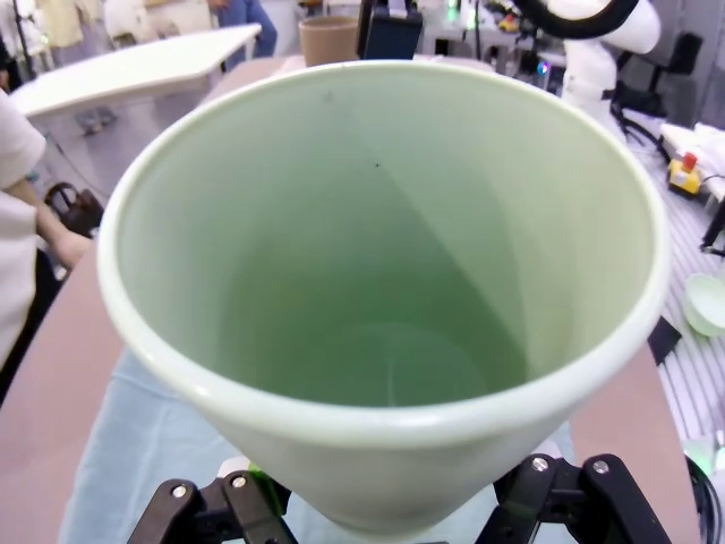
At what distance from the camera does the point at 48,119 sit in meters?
0.98

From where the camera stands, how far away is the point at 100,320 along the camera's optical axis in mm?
339

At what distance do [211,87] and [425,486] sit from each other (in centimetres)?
116.5

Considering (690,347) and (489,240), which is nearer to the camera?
(489,240)

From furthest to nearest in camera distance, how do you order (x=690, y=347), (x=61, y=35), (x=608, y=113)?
(x=61, y=35)
(x=608, y=113)
(x=690, y=347)

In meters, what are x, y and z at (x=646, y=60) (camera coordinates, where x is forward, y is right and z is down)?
(2.164, 2.041, -1.562)

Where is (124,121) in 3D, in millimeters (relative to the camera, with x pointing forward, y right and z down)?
(2811, -1941, -1273)

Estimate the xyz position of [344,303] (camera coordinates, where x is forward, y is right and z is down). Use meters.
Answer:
(0.142, -0.006, 0.009)

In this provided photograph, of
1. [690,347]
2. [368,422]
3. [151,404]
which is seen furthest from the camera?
[690,347]

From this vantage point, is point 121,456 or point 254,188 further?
point 121,456

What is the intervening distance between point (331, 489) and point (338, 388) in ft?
0.25

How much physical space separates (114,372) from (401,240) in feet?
0.85

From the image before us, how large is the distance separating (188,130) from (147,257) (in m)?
0.03

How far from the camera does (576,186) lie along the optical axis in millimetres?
87

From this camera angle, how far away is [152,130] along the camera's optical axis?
8.623ft

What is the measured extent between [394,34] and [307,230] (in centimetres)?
13.0

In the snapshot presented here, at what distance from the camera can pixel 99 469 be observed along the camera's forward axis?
0.22m

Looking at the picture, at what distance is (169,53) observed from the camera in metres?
1.14

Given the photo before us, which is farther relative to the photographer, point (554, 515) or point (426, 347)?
point (426, 347)

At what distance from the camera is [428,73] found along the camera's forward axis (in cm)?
10.1

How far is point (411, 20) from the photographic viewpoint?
17.9 centimetres

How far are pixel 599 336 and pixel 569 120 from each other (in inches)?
1.94

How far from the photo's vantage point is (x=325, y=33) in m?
0.45
